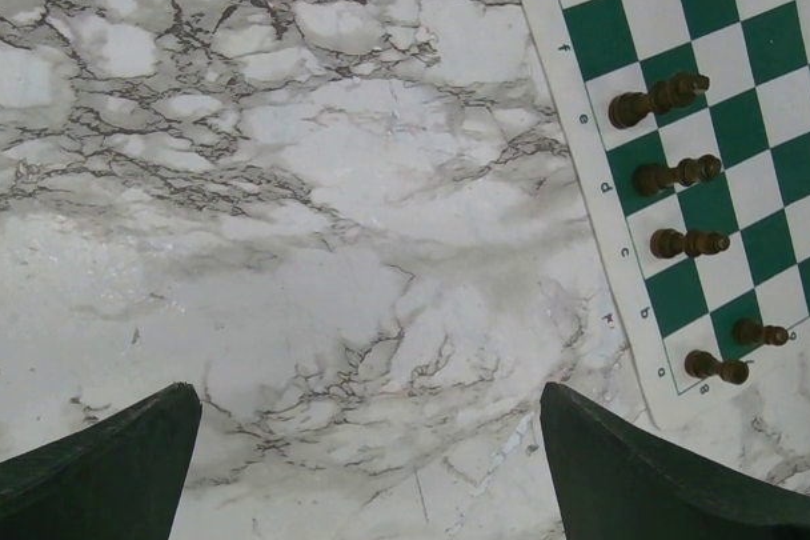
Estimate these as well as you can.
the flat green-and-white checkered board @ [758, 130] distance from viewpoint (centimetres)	33.5
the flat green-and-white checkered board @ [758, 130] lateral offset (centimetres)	right by 22.2
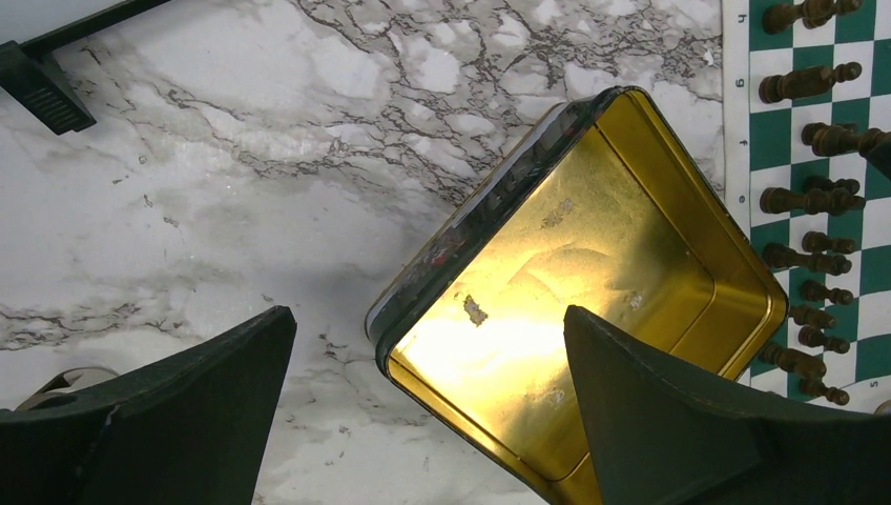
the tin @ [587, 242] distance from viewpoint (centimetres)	26.5
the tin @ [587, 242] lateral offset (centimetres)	right by 8.9
